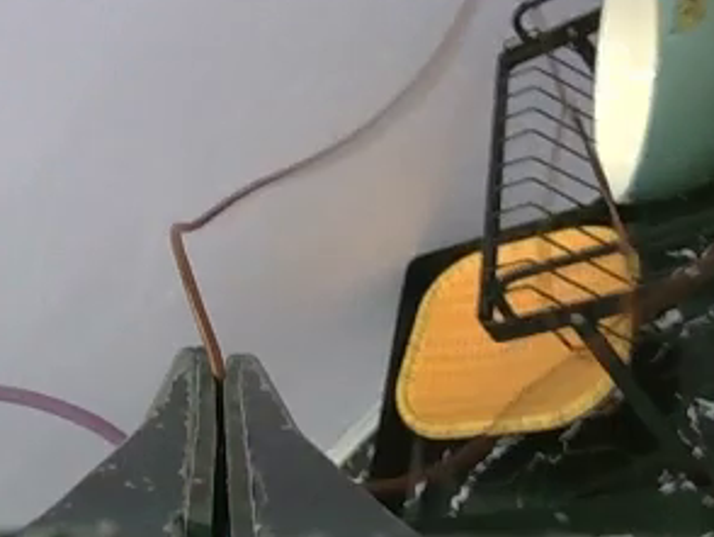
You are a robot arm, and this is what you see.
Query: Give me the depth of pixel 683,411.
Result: roughly 73.6 cm
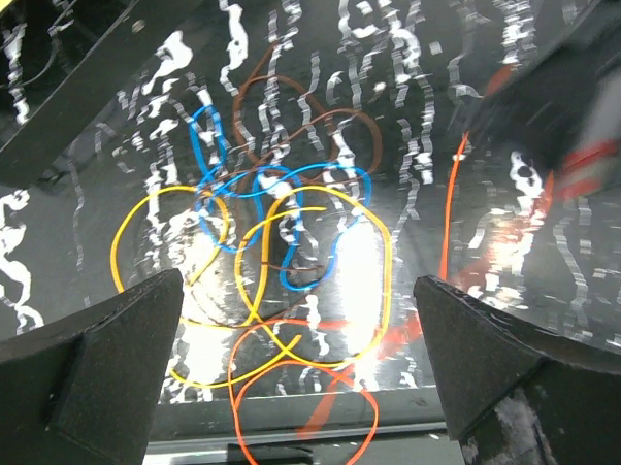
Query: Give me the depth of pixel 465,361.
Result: roughly 10.8 cm
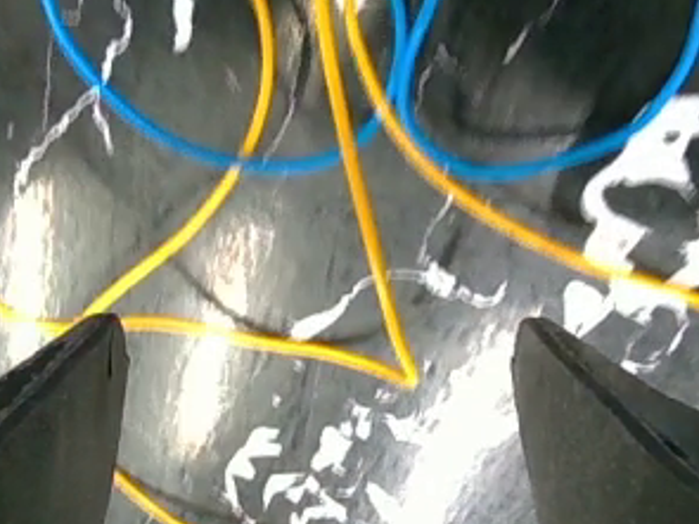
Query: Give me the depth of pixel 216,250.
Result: roughly 19.5 cm
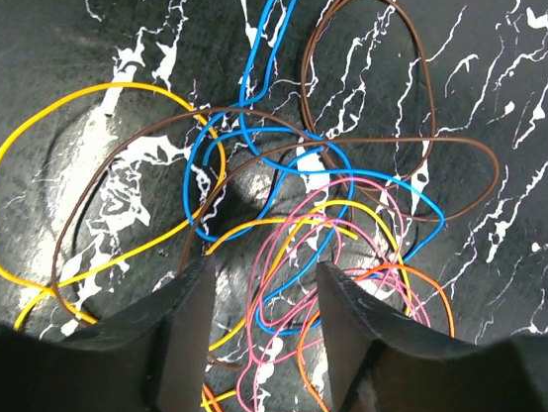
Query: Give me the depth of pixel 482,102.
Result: roughly 21.5 cm
